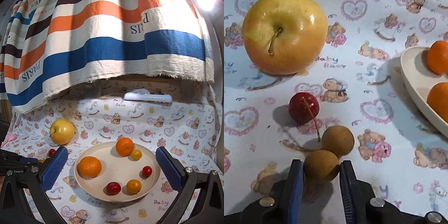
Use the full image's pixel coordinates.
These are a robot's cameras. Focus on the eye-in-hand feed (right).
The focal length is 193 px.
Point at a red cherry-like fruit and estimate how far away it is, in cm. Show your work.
Pixel: (303, 108)
Edges: (295, 94), (312, 120)
Apparent size = √((312 − 295)² + (120 − 94)²) = 31 px
Physical size ≈ 2.6 cm
Depth = focal length × physical size ÷ apparent size = 193 × 2.6 ÷ 31 = 16.2 cm
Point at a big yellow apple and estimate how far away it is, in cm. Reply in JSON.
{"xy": [284, 31], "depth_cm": 16.3}
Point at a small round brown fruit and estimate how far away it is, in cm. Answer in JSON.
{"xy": [321, 164], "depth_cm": 11.7}
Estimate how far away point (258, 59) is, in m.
0.169
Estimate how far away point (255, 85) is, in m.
0.195
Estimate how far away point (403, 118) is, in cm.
18.4
